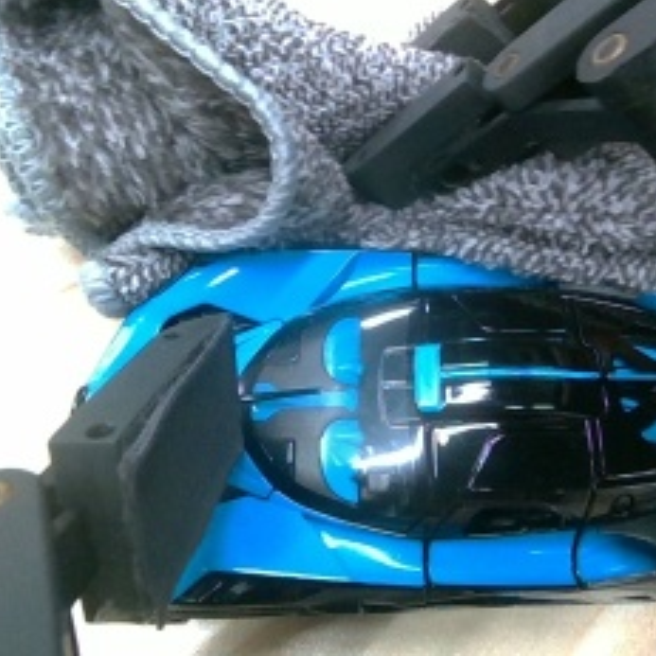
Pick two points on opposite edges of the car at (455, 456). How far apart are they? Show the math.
Actual size ≈ 6.0 cm
Endpoints: (449, 259), (460, 603)
Apparent size = √((460 − 449)² + (603 − 259)²) = 344 px
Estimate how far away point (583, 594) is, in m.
0.088
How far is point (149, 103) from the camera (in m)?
0.114
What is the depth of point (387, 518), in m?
0.088
